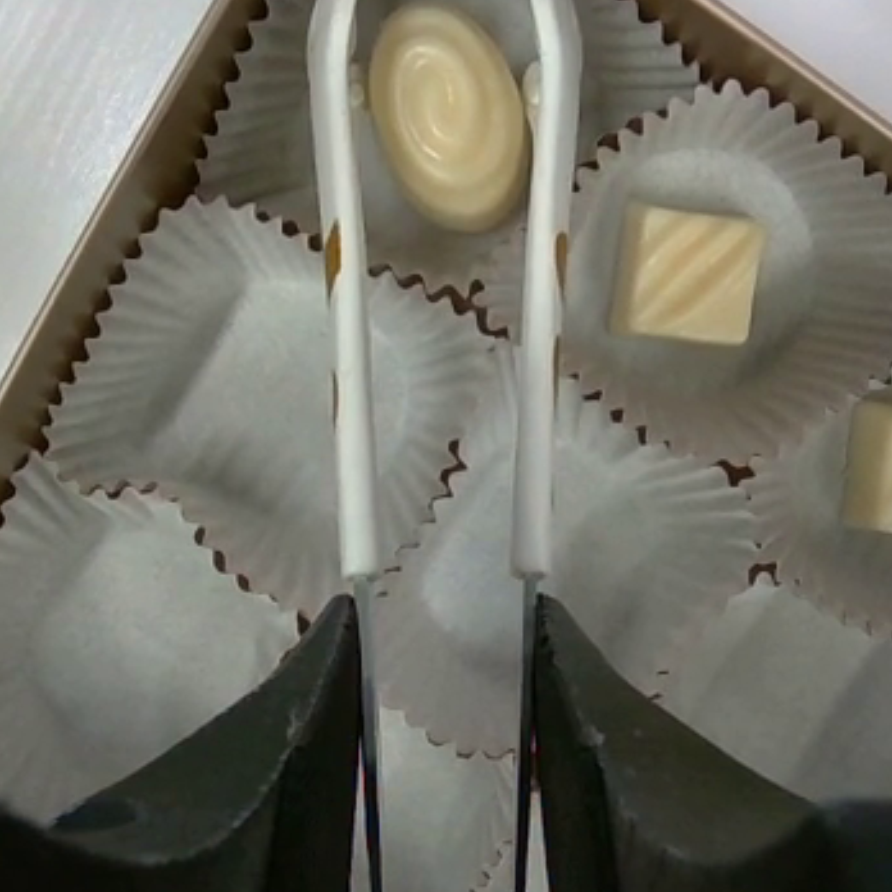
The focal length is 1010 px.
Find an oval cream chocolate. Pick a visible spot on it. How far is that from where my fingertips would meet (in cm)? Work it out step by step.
Where the fingertips would meet: pixel (446, 622), depth ≈ 14.9 cm
Oval cream chocolate: pixel (444, 111), depth ≈ 17.4 cm
Ahead = object depth - fingertip depth = 17.4 - 14.9 = 2.5 cm
Right of the fingertips ≈ -0.1 cm
Down from the fingertips ≈ -8.5 cm
Straight-line distance = √(ahead² + right² + down²) = √(2.5² + (-0.1)² + (-8.5)²) = 8.9 cm
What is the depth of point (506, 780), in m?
0.19
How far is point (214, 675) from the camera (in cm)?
21.8
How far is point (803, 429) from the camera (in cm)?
18.1
